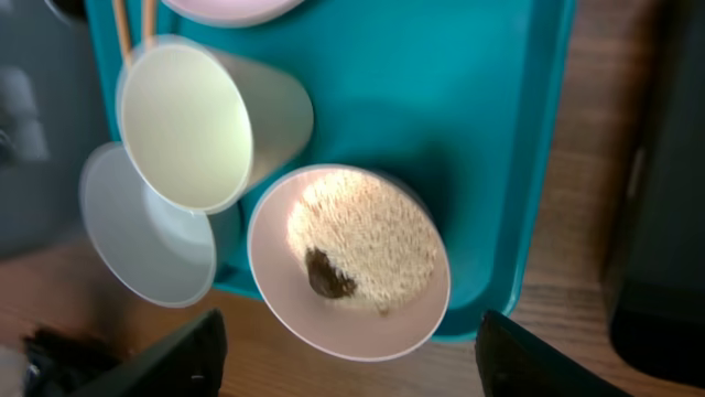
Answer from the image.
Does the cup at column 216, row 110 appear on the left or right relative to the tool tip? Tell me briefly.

Left, no doubt.

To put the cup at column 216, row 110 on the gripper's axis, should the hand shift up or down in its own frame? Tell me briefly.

It's up.

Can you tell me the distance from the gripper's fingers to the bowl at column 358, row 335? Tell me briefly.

I'd put it at 0.142 meters.

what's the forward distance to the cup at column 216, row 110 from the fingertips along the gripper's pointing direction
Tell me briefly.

0.089 meters ahead.

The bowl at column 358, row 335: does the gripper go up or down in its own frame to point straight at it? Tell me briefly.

You'd move down.

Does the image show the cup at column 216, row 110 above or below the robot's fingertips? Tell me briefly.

The cup at column 216, row 110 appears above the robot's fingertips in the image.

